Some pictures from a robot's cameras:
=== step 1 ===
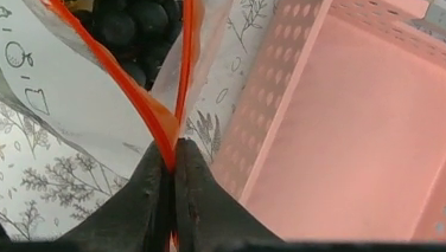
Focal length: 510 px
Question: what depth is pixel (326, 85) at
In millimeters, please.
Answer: Approx. 393 millimeters

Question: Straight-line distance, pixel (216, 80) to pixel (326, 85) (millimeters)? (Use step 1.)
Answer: Approx. 87 millimeters

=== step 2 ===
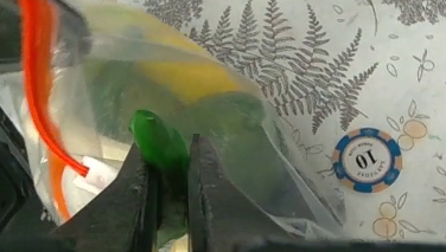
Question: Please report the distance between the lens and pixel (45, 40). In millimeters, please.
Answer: Approx. 152 millimeters

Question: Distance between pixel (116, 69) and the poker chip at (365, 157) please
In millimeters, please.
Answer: Approx. 189 millimeters

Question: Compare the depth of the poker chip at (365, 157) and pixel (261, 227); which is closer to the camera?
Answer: Pixel (261, 227)

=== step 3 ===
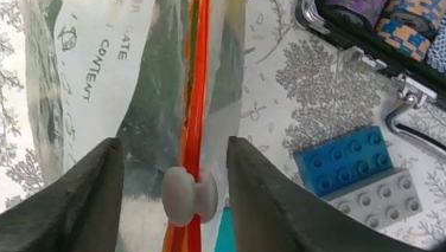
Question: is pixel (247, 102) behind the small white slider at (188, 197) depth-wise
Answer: Yes

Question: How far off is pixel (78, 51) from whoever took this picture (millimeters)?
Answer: Approx. 184 millimeters

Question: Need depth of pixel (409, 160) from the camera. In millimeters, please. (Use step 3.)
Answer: Approx. 416 millimeters

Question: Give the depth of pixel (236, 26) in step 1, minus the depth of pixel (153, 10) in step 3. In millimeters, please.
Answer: 190 millimeters

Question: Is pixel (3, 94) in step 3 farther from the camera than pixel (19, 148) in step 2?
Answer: No

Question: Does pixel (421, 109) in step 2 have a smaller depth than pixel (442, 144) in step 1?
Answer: Yes

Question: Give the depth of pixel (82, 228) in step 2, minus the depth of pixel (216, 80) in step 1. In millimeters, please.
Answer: -286 millimeters

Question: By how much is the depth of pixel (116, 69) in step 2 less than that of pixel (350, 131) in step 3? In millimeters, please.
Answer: 219 millimeters

